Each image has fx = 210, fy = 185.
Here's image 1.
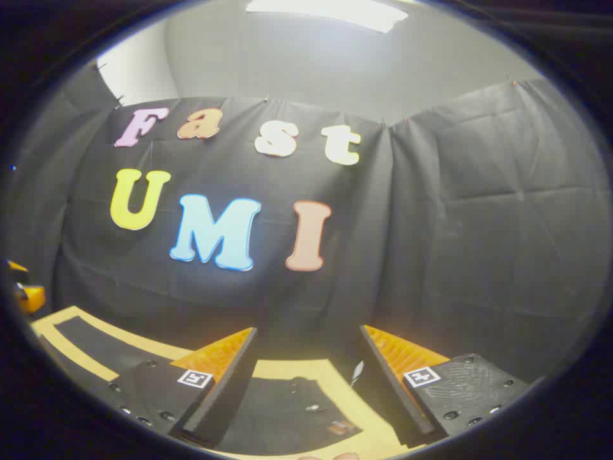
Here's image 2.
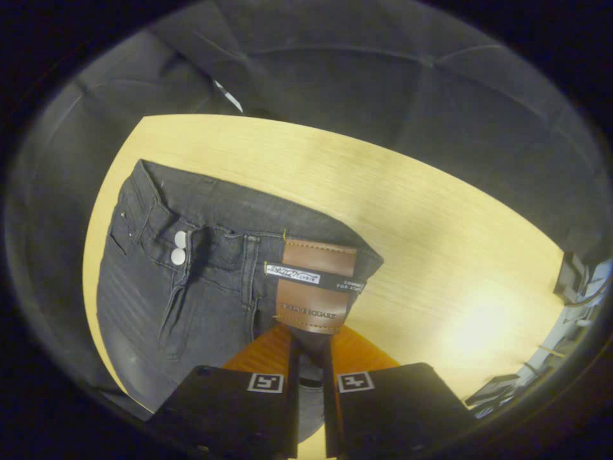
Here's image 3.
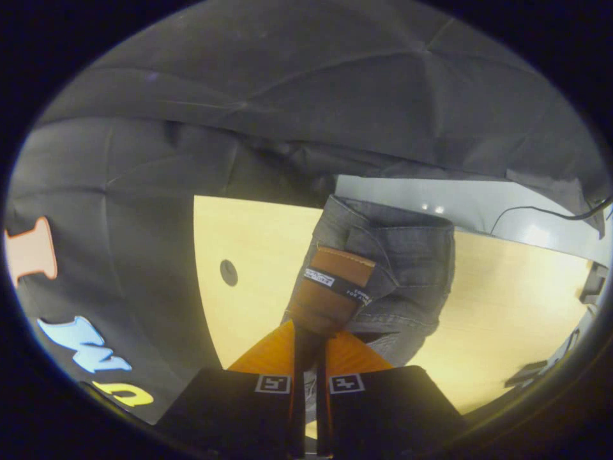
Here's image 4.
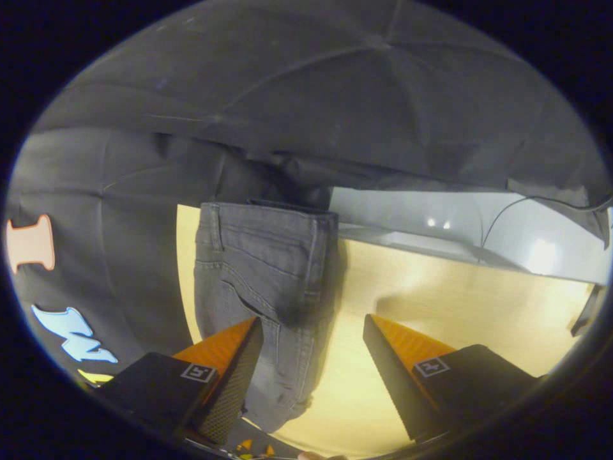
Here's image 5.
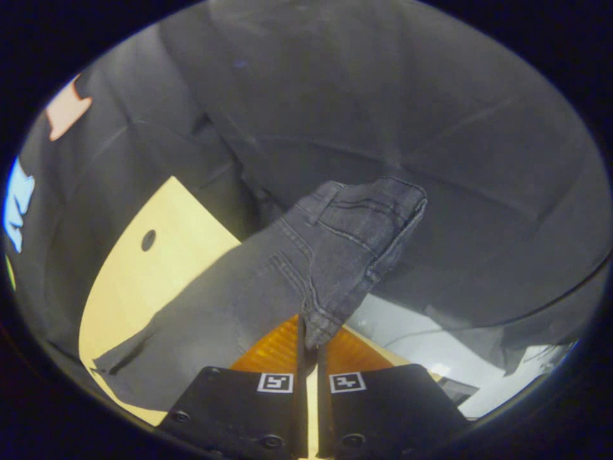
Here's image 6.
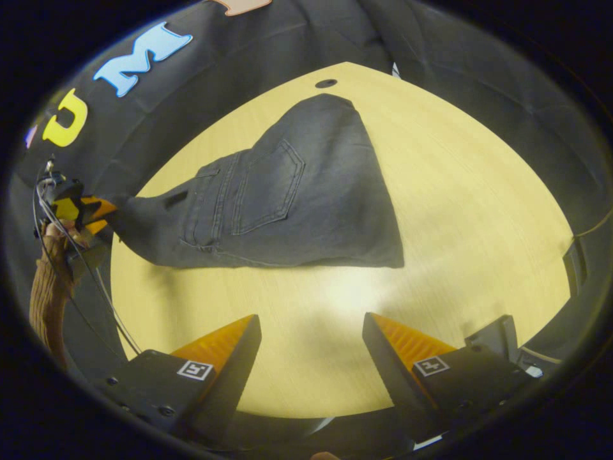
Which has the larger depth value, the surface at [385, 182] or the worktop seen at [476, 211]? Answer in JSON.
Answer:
{"value": "surface at [385, 182]"}
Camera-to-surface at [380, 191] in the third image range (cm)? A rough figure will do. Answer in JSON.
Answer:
{"value_cm": 89}
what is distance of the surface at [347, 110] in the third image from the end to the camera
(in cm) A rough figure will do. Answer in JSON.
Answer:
{"value_cm": 31}
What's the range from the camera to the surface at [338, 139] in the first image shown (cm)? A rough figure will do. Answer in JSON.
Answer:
{"value_cm": 87}
